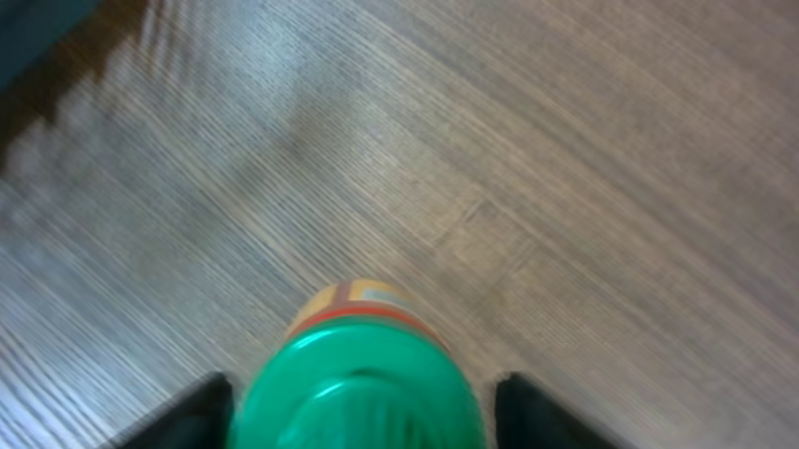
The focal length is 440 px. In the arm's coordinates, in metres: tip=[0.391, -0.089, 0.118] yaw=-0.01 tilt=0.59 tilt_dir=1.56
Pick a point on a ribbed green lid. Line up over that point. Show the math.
Ribbed green lid: at (359, 413)
Where the gripper would land: (367, 396)
Gap right in the image ≈ -0.001 m
Gap up in the image ≈ 0.002 m
Image right, in the arm's axes = (cos(yaw), sin(yaw)) = (cos(-0.01), sin(-0.01)) = (1.000, -0.010)
Image up, in the arm's axes = (-sin(yaw), cos(yaw)) = (0.010, 1.000)
Move = gap right · image right + gap up · image up = -0.001 · (1.000, -0.010) + 0.002 · (0.010, 1.000) = (-0.001, 0.002) m
Goal = tip + move = (0.391, -0.089) + (-0.001, 0.002) = (0.390, -0.087) m
Distance to move = √((-0.001)² + 0.002²) = 0.002 m
Lined up before the move (within 0.02 m)? 0.002 < 0.02, so yes
